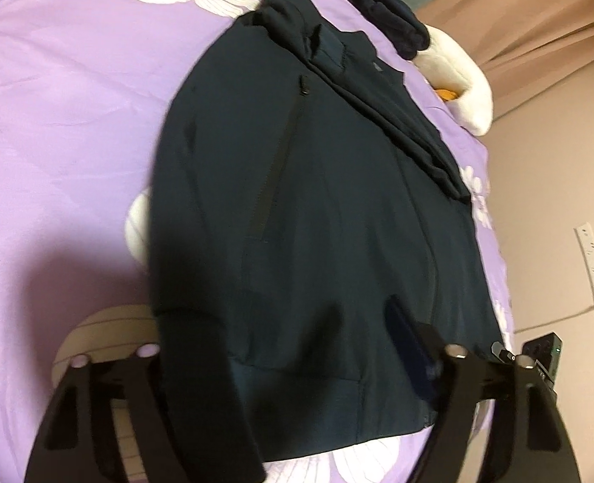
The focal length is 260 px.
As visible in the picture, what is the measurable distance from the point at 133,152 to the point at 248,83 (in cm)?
11.2

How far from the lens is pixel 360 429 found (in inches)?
4.99

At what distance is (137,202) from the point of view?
0.11 metres

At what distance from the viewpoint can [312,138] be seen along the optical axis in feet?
0.66

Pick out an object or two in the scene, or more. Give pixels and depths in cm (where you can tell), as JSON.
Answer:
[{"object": "white plush toy", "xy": [463, 83], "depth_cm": 62.3}, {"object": "ribbed hem", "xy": [302, 402], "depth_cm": 11.4}, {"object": "dark navy jacket", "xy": [314, 198], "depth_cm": 17.4}, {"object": "purple flowered bed cover", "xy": [47, 130]}]

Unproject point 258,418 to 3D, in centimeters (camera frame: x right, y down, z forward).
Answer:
(-1.8, 8.2, 10.0)

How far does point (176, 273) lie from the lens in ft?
0.31

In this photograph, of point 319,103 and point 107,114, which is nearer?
point 107,114

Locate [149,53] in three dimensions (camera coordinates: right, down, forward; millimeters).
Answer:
(-115, -142, 138)

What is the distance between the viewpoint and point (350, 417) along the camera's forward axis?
0.12m

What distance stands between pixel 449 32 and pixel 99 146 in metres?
1.59

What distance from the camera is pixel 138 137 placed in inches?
4.59

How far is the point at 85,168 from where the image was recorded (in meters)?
0.09

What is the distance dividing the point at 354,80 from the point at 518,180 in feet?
4.62

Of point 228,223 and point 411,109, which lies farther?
point 411,109

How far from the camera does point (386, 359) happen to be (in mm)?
159

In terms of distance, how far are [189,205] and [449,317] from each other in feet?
0.85

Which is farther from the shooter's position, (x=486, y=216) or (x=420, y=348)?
(x=486, y=216)
